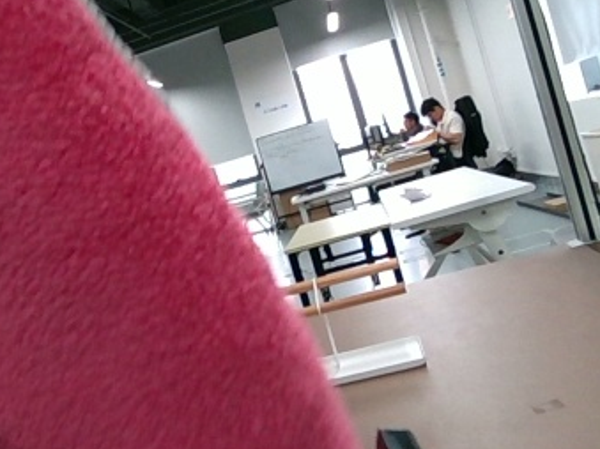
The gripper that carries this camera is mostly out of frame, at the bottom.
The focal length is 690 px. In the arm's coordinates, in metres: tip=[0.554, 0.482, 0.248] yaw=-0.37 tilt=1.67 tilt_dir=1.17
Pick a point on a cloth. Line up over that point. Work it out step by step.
Cloth: at (7, 260)
Going straight down, the gripper lands: below the image
Gap right in the image ≈ -0.021 m
Gap up in the image ≈ -0.019 m, after correcting for the viewing angle (in raw pixels, the point is above the landing spot)
Image right, in the arm's axes = (cos(yaw), sin(yaw)) = (cos(-0.37), sin(-0.37)) = (0.932, -0.362)
Image up, in the arm's axes = (-sin(yaw), cos(yaw)) = (0.362, 0.932)
Move = gap right × image right + gap up × image up = -0.021 × (0.932, -0.362) + (-0.019) × (0.362, 0.932) = (-0.026, -0.010) m
Goal = tip + move = (0.554, 0.482) + (-0.026, -0.010) = (0.528, 0.472) m
Length of the move = √((-0.026)² + (-0.010)²) = 0.028 m
Lined up already (within 0.02 m)? 0.028 ≥ 0.02, so no
